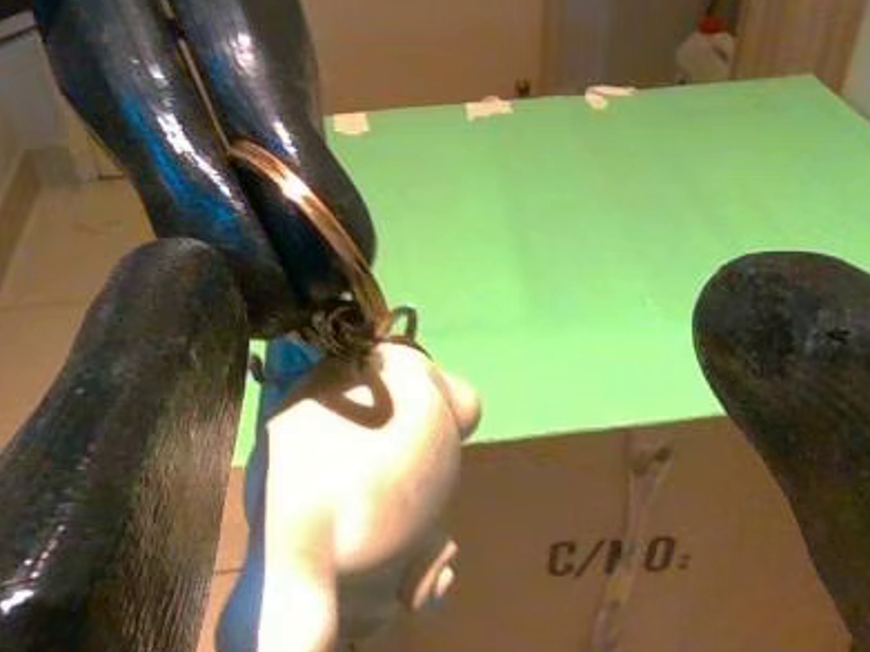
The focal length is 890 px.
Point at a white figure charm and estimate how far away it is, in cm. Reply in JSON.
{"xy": [352, 466], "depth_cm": 10.2}
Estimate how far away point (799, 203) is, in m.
0.747
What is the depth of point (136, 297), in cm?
8.3
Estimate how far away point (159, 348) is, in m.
0.076
